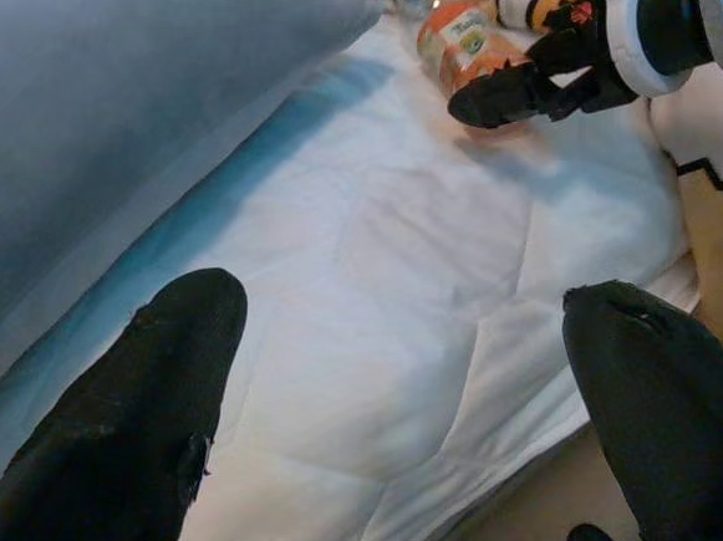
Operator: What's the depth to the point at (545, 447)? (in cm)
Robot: About 33.8 cm
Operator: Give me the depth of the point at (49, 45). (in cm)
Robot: About 21.7 cm
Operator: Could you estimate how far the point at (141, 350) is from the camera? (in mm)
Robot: About 69 mm
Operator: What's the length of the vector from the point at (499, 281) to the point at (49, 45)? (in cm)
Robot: About 26.4 cm
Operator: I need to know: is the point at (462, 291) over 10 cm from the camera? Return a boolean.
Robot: True
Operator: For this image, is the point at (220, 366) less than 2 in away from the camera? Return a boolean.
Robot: False
